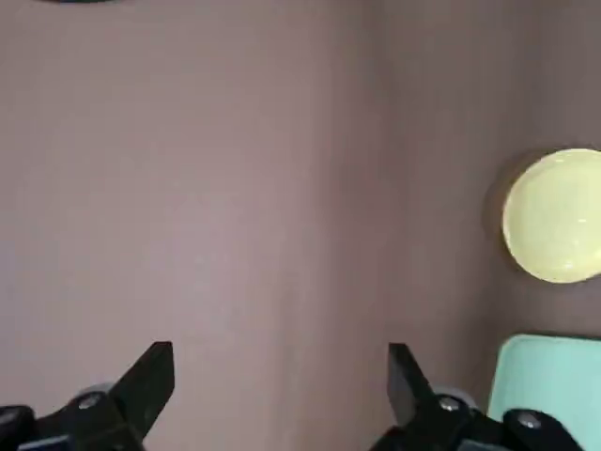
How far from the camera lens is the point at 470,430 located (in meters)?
0.09

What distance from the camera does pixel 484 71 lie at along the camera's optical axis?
0.48 meters

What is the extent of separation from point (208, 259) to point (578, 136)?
54.3cm

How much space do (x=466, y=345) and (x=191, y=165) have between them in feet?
1.56

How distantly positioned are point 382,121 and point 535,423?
1.477ft

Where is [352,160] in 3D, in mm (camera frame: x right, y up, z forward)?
(69, 96, 497)

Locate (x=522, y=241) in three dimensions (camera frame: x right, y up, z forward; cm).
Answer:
(31.4, -1.5, 51.5)

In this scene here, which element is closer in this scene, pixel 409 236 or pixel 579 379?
pixel 409 236

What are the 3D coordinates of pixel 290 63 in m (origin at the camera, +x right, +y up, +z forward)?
(-0.015, 0.219, 0.476)

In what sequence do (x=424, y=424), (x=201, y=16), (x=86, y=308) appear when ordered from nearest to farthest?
(x=424, y=424)
(x=201, y=16)
(x=86, y=308)

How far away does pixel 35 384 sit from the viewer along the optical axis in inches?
21.16

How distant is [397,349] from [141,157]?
46.1cm

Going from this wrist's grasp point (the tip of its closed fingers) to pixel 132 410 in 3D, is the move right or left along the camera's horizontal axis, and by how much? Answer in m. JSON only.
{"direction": "left", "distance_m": 0.043}

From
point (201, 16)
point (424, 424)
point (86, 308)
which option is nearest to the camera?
point (424, 424)

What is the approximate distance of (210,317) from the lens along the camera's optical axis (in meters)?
0.53

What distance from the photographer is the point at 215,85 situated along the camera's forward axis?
478 mm

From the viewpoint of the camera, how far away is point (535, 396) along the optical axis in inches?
21.82

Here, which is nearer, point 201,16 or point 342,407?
point 201,16

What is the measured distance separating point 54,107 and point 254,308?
38.1cm

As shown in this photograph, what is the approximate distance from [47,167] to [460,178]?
566 mm

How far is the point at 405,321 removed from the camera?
53.5 cm

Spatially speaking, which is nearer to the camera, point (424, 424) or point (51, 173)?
point (424, 424)

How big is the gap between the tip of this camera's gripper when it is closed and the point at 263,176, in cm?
36.6

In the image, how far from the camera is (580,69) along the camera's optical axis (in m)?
0.48

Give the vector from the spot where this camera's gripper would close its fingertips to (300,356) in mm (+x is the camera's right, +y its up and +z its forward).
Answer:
(6, -136, 383)

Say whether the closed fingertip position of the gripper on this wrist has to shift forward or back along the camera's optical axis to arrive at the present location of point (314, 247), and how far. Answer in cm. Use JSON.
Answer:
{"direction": "forward", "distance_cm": 35.8}

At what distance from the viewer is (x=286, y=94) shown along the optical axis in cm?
48.2
